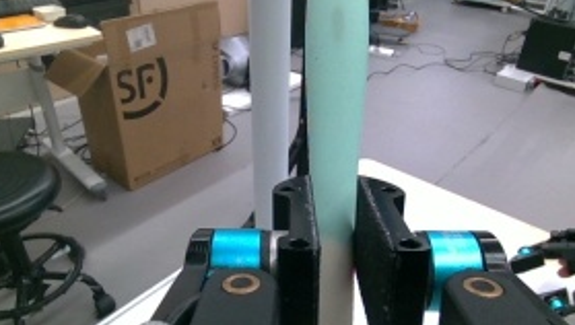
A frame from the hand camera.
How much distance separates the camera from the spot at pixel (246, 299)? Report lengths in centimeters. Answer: approximately 6.5 cm
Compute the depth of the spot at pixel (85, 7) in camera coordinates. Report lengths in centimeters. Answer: approximately 240.5 cm
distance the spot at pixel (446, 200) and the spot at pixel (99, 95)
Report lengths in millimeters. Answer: approximately 1332 mm
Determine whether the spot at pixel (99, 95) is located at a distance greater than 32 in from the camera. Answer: yes
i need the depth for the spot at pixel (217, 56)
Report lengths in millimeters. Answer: approximately 1888 mm
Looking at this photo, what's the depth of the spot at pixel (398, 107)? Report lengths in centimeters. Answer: approximately 261.4 cm
